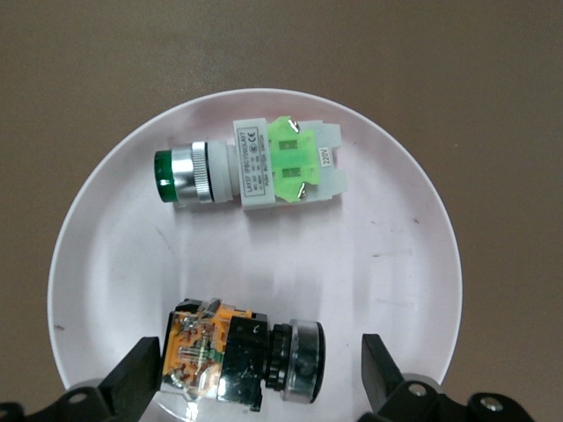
Q1. For a grab at the centre of this view, which way would the grab be too far relative to the pale pink plate @ x=397, y=264, left or right?
A1. left

Q2. Rejecting the object shown higher in the frame, which of the orange switch @ x=241, y=352 or the green switch @ x=250, y=164 would be chosen?
A2. the orange switch

